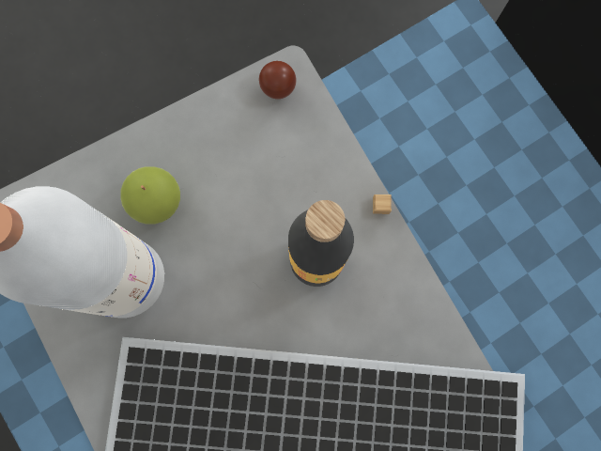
Prompt: Along the viewing direction, how far away is point (348, 424) (centimetres)? A rough figure will do. Don't use digits.
Response: sixty-six centimetres

Prompt: Has the bottle at (63, 255) got more than 33 centimetres of space between it and the camera? True or false?
Response: true

Prompt: Estimate the camera's range to the block at (381, 204). Use centimetres. A rough figure will do. Don't use digits.
Response: seventy centimetres

Prompt: Give me the depth of the keyboard at (305, 402). Use centimetres. A rough figure will do. Don't use digits.
Response: sixty-six centimetres

Prompt: Where along the depth axis is the ball at (277, 80), counting from the camera (centimetres)? A rough figure will do. Don't use digits.
Response: seventy centimetres

Prompt: point (434, 445) vs point (27, 90), which is further away
Response: point (27, 90)

